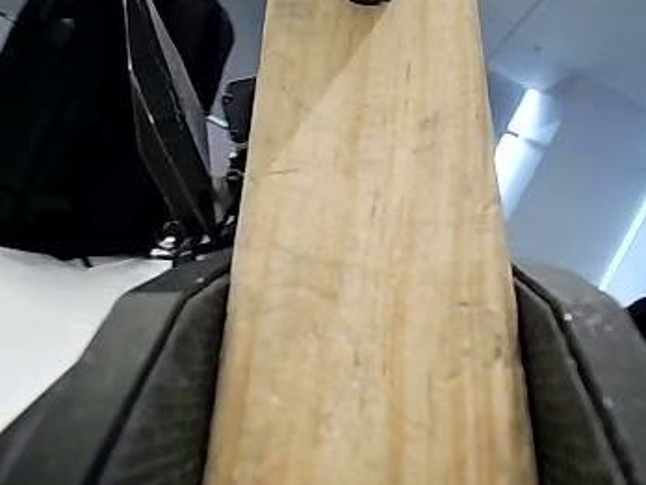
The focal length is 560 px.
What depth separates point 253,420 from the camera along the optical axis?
74 mm

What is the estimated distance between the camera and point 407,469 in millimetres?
69

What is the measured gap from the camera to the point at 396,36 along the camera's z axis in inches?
4.02

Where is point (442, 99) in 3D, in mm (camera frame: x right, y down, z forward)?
(21, -25, 94)

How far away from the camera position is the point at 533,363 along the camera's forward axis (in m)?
0.072

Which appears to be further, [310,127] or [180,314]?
[310,127]

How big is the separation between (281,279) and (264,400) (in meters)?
0.017

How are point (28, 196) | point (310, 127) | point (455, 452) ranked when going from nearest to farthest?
1. point (455, 452)
2. point (310, 127)
3. point (28, 196)

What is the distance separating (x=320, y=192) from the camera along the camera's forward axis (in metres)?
0.089

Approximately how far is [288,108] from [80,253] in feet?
2.678

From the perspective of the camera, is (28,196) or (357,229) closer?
(357,229)

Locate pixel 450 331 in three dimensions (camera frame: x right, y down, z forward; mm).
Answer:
(17, 12, 76)

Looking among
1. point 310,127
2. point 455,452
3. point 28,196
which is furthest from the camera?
point 28,196

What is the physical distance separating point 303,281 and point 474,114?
0.132 ft

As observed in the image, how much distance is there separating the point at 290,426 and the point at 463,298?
0.029 meters

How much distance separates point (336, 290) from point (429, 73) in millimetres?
43

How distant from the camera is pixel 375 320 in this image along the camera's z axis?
0.078 metres

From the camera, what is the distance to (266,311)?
0.081 m

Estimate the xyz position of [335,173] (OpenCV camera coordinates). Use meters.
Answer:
(0.002, -0.011, 0.090)

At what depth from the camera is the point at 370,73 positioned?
0.099 metres

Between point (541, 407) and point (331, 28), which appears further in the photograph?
point (331, 28)

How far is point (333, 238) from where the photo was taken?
0.279 feet

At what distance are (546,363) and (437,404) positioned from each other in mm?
15
